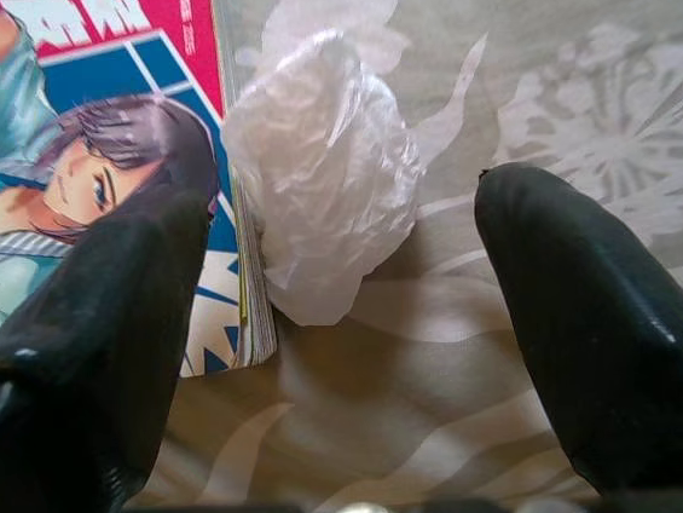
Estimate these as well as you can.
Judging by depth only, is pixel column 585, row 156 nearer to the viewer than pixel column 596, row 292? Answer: No.
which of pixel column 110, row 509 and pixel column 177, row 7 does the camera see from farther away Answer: That would be pixel column 177, row 7.
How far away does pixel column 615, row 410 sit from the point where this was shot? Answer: Depth: 6.1 centimeters.
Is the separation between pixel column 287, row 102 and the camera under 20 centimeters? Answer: Yes.
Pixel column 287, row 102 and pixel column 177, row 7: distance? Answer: That's roughly 6.5 centimeters.
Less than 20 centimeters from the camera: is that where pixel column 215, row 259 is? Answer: Yes.
